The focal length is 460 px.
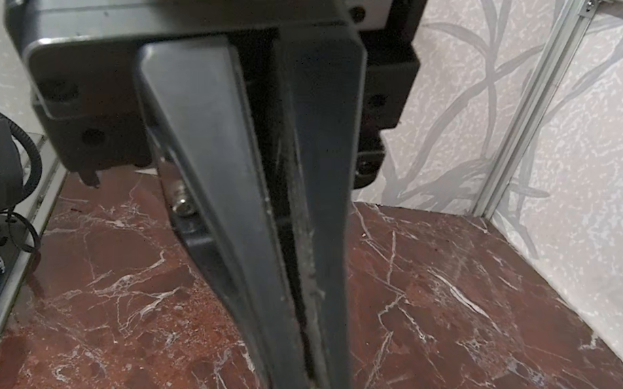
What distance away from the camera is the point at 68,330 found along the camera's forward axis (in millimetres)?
399

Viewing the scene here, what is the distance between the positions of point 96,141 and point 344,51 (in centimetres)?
6.9

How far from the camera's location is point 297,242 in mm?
94

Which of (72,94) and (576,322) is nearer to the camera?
(72,94)

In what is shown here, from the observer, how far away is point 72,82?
0.327 feet

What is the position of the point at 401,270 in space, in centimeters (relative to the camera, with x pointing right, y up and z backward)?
(12.4, -10.1, -63.4)

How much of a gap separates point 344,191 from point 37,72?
67 millimetres

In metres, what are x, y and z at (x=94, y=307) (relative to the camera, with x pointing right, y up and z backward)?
(-0.208, -0.102, -0.429)

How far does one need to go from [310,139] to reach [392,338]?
1.482 feet

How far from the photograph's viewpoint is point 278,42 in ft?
0.33

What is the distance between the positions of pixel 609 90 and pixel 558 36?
126 mm

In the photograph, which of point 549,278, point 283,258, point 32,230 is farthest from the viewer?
point 549,278

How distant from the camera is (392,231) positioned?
28.29 inches

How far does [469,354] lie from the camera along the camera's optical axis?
522 millimetres

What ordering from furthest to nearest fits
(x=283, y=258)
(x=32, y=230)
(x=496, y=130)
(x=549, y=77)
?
(x=496, y=130) > (x=549, y=77) > (x=32, y=230) > (x=283, y=258)

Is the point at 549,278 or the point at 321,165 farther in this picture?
the point at 549,278

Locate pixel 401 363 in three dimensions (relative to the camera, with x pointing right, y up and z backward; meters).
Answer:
(0.095, -0.169, -0.478)

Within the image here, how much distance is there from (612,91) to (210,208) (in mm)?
787

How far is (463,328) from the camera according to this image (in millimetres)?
559

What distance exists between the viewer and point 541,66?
80.6cm

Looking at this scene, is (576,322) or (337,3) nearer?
(337,3)

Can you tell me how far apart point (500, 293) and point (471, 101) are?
32.7 centimetres

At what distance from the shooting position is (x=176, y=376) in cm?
38.9
